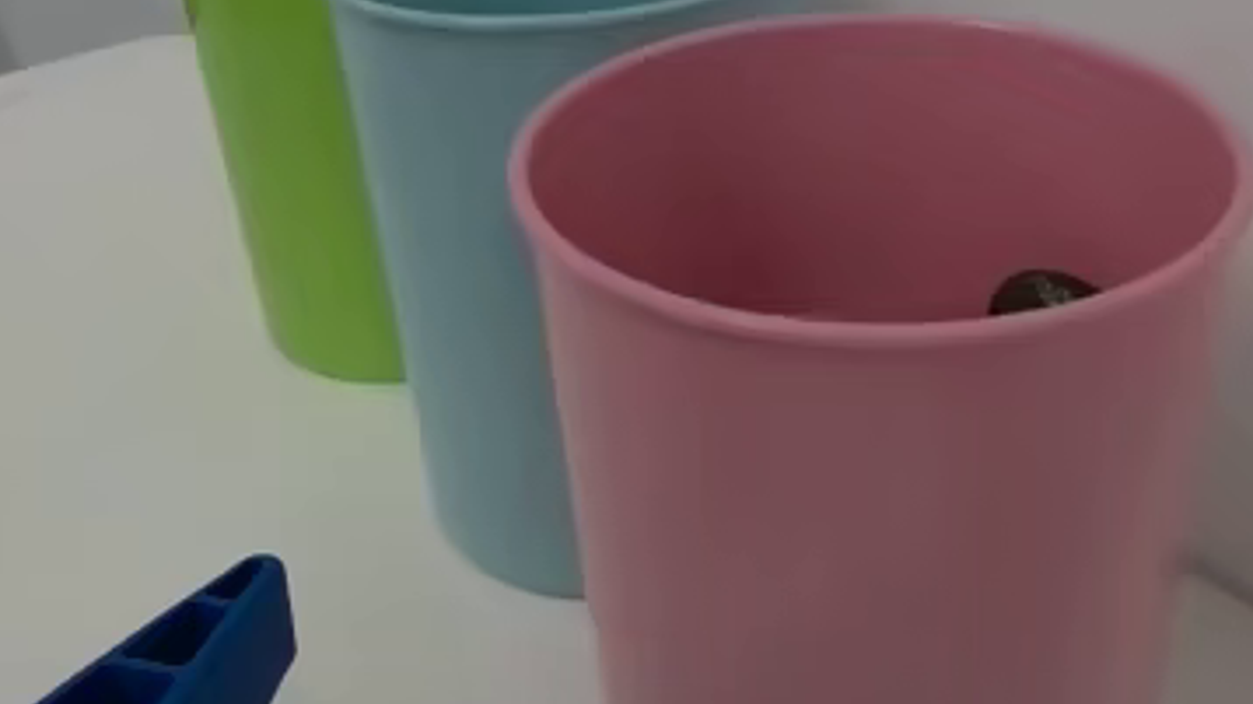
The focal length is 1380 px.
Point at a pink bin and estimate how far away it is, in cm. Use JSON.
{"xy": [883, 639], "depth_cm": 27.8}
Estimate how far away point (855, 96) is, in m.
0.385
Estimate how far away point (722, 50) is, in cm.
37.1
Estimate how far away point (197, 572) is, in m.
0.507
